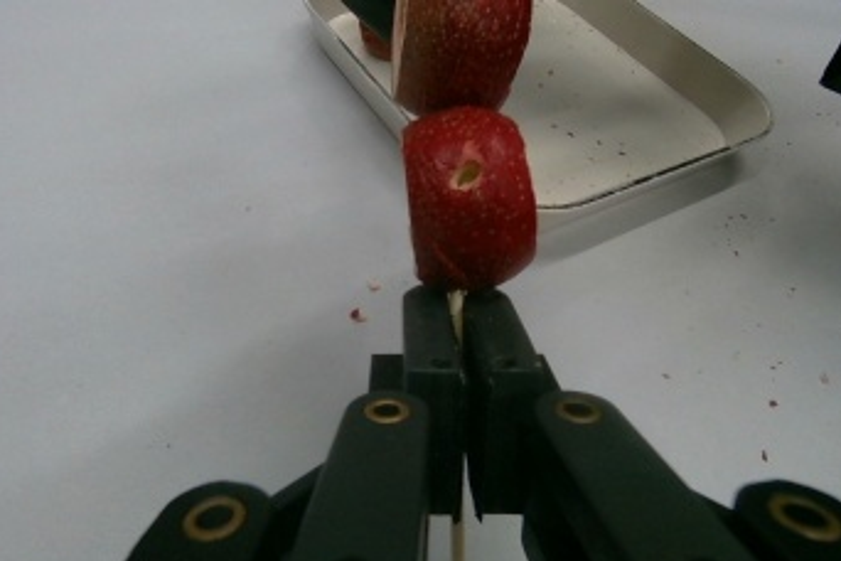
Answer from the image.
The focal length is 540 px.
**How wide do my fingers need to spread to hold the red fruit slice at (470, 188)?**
Somewhere near 0.021 metres.

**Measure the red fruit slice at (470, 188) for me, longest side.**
About 0.030 metres, I think.

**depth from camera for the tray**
Looks like 0.219 metres.

